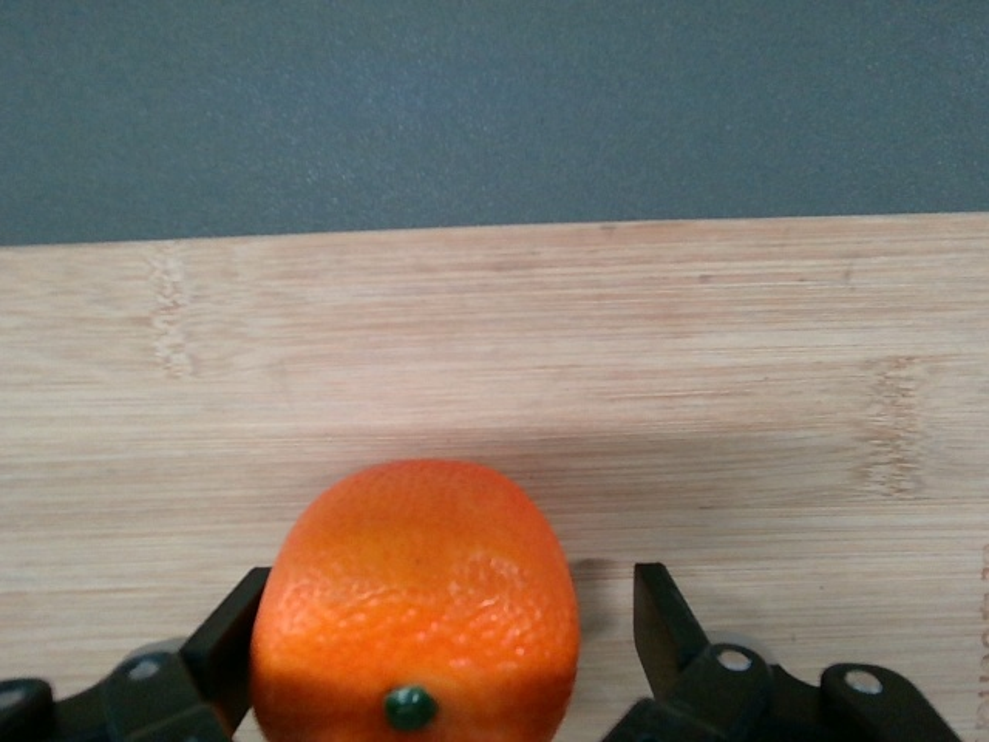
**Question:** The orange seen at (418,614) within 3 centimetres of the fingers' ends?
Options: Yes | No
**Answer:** No

